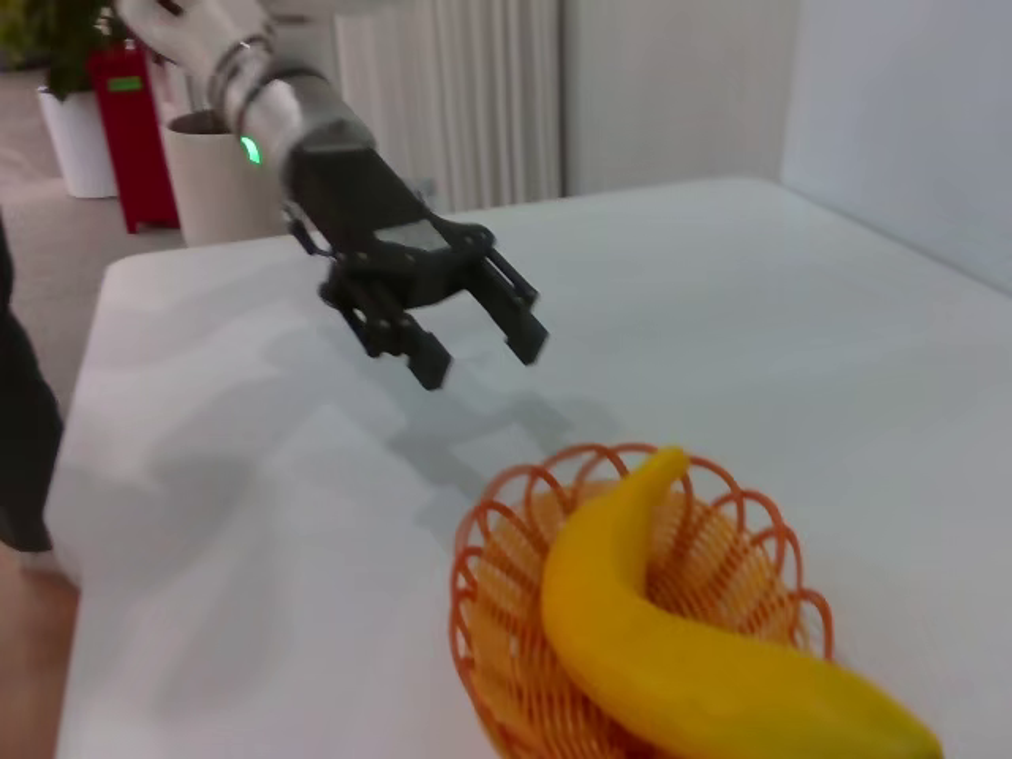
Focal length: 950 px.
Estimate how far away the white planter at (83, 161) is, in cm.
290.6
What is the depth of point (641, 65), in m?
1.296
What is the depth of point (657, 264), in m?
0.728
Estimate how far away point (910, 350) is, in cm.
57.7
